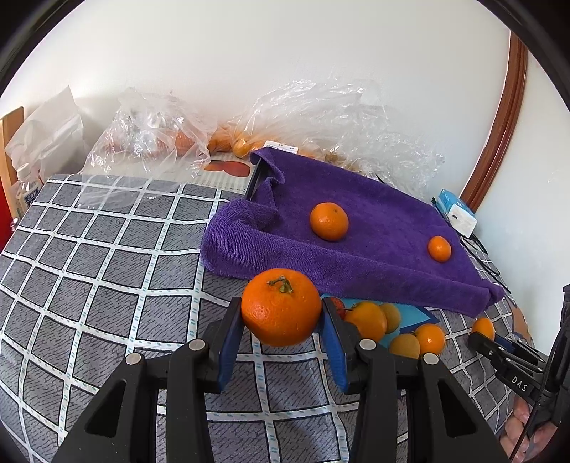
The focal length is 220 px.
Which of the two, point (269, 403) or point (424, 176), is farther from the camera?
point (424, 176)

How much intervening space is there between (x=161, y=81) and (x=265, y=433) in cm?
54.5

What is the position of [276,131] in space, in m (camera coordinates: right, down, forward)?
(-0.010, -0.203, 0.348)

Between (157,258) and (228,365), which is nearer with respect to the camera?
(228,365)

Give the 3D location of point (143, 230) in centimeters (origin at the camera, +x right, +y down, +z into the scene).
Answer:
(-12.5, -1.5, 17.0)

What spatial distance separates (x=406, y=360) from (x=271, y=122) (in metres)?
0.389

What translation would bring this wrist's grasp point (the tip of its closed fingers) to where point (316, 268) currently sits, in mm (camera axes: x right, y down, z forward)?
(27, -19, 35)

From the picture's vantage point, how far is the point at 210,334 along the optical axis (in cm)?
8.2

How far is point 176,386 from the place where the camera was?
0.052 meters

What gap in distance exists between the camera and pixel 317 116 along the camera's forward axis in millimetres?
357

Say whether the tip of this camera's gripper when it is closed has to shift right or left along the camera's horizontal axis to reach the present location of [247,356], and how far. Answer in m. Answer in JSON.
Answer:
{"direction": "left", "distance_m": 0.021}

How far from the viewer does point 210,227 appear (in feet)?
0.519

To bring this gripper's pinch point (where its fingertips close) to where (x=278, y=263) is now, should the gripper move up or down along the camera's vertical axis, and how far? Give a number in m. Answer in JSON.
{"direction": "up", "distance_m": 0.023}

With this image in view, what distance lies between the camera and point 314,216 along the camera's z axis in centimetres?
21.6

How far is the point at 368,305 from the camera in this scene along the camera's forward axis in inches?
5.73

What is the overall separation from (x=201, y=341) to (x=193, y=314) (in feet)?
0.192

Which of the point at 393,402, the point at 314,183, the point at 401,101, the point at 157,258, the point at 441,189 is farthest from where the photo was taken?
the point at 441,189

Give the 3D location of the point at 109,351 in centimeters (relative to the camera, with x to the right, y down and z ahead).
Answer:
(-10.7, 6.5, 9.2)

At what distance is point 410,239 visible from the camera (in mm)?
286

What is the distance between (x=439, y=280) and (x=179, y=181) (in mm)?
303

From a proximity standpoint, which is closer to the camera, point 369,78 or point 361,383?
point 361,383

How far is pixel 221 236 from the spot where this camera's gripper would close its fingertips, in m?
0.066

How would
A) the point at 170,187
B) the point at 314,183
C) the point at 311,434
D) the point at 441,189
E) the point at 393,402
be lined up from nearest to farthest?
the point at 393,402 < the point at 311,434 < the point at 170,187 < the point at 314,183 < the point at 441,189

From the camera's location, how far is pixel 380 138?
0.377 m

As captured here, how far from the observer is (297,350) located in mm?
134

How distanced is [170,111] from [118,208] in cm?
17.8

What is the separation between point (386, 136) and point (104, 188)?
0.488 m
